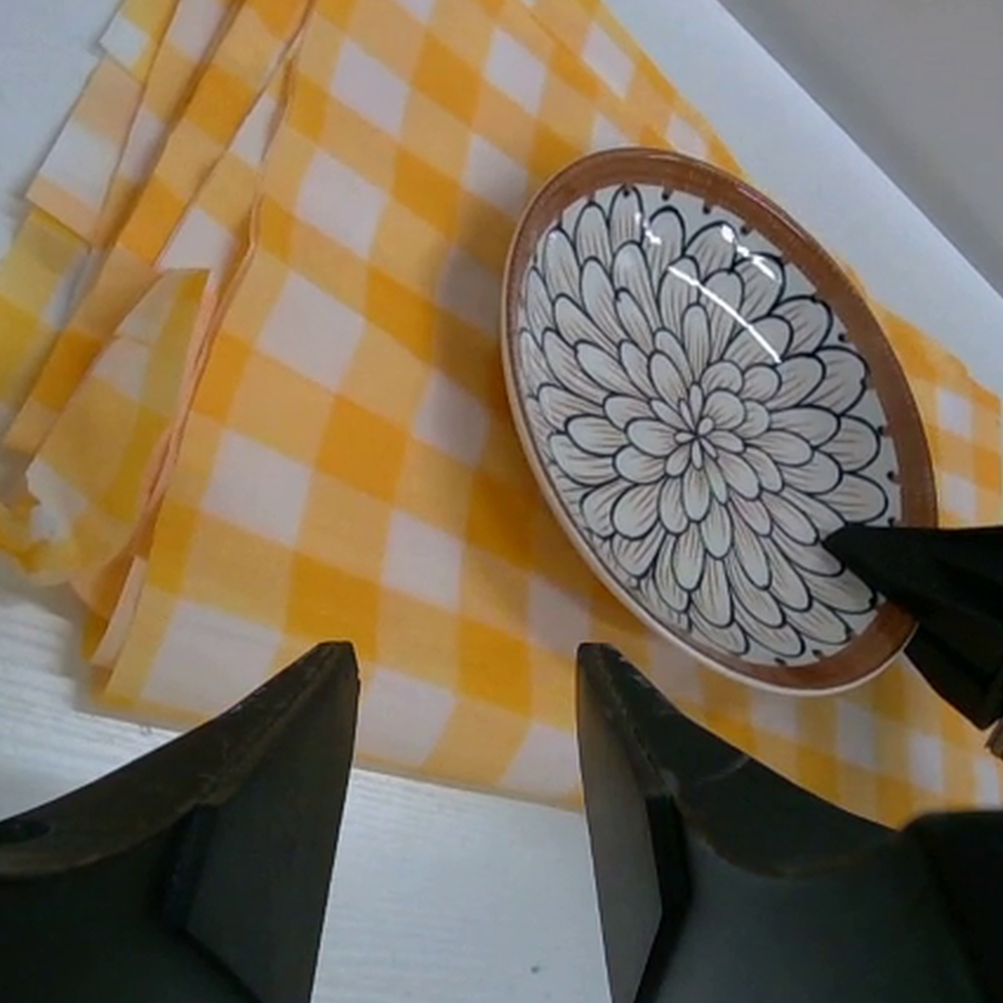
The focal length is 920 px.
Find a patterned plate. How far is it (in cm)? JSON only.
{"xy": [709, 394], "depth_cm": 37.2}
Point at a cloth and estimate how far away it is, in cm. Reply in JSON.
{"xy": [234, 420], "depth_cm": 23.7}
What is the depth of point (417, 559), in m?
0.263
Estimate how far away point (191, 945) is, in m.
0.073
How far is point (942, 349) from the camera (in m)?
0.511
